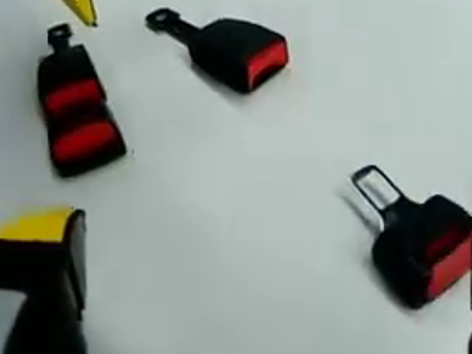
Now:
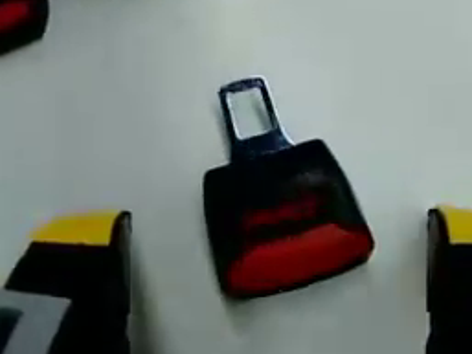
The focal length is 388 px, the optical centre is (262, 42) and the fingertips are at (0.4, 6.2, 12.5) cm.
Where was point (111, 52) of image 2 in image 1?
[215, 162]
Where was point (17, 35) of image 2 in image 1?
[101, 155]
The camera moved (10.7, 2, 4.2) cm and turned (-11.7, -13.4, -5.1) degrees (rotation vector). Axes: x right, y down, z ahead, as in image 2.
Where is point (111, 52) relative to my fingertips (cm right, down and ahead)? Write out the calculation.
Same point in image 1: (215, 162)
Lens distortion: small
With the camera's turn undone = (215, 162) rotated by (11.7, 13.4, 5.1) degrees = (300, 78)
Parallax in x = 300 - 111 = 189 px
Pixels from centre = 300 - 262 = 38 px
Depth = (focal length * move right - pixels from centre * move ahead) / parallax = (388 * 10.7 - 38 * 4.2) / 189 = (4151.6 - 159.6) / 189 = 3992 / 189 = 21.1 cm
Right of the camera ~ -8.7 cm
Down from the camera ~ 0.6 cm
Offset = (right, down, depth) - fingertips = (-8.7, 0.6, 21.1) - (0.4, 6.2, 12.5) = (-9.1, -5.6, 8.6) cm
Between the fingers? no
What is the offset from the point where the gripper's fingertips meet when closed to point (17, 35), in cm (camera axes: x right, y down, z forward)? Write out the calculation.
Same point in image 1: (101, 155)
Lens distortion: too large to triangulate
Depth by eye ~ 21.4 cm
Right of the camera ~ -15.8 cm
Down from the camera ~ -0.4 cm
Offset = (right, down, depth) - fingertips = (-15.8, -0.4, 21.4) - (0.4, 6.2, 12.5) = (-16.2, -6.6, 8.9) cm
Between the fingers? no
